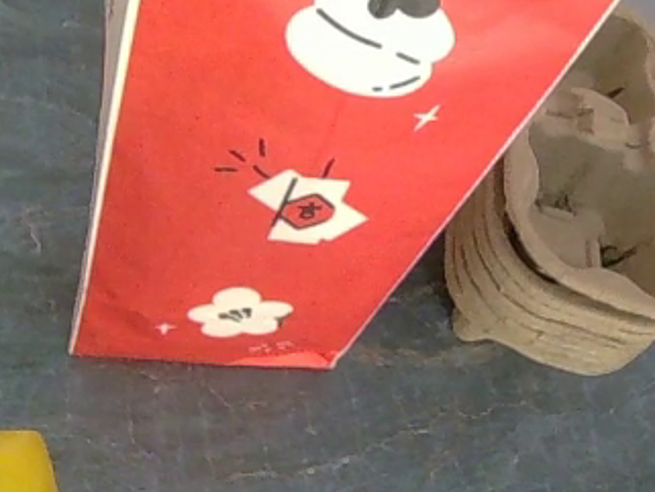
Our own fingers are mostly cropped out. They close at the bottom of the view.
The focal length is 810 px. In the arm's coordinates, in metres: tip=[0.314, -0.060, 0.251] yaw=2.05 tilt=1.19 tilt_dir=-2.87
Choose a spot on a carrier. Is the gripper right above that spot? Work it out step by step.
Carrier: pixel (594, 221)
Spot straight below the gripper: below the picture
Error right in the picture ~ 0.171 m
Error up in the picture ~ 0.204 m
Picture right, in the arm's axes = (cos(yaw), sin(yaw)) = (cos(2.05), sin(2.05)) = (-0.461, 0.887)
Picture up, in the arm's axes = (-sin(yaw), cos(yaw)) = (-0.887, -0.461)
Move = error right * picture right + error up * picture up = 0.171 * (-0.461, 0.887) + 0.204 * (-0.887, -0.461) = (-0.260, 0.058) m
New position = tip + move = (0.314, -0.060) + (-0.260, 0.058) = (0.054, -0.002) m
Length of the move = sqrt((-0.260)**2 + 0.058**2) = 0.266 m
Lined up (within 0.02 m)? 0.266 >= 0.02, so no
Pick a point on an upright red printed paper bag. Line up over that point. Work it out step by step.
Upright red printed paper bag: pixel (356, 68)
Spot straight below the gripper: below the picture
Error right in the picture ~ 0.001 m
Error up in the picture ~ 0.114 m
Picture right, in the arm's axes = (cos(yaw), sin(yaw)) = (cos(2.05), sin(2.05)) = (-0.461, 0.887)
Picture up, in the arm's axes = (-sin(yaw), cos(yaw)) = (-0.887, -0.461)
Move = error right * picture right + error up * picture up = 0.001 * (-0.461, 0.887) + 0.114 * (-0.887, -0.461) = (-0.102, -0.052) m
New position = tip + move = (0.314, -0.060) + (-0.102, -0.052) = (0.212, -0.112) m
Length of the move = sqrt((-0.102)**2 + (-0.052)**2) = 0.114 m
Already lined up (within 0.02 m)? 0.114 >= 0.02, so no
